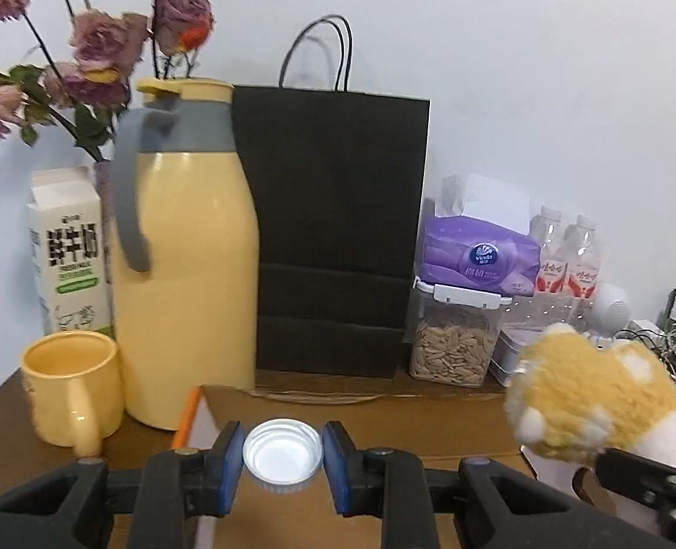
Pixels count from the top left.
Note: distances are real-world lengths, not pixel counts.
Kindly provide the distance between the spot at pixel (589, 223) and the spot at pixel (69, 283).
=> Close to 689 mm.
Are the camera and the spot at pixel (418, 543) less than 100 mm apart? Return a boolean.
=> true
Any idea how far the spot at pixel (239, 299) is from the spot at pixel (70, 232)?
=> 205 mm
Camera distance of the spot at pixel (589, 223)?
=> 582 mm.
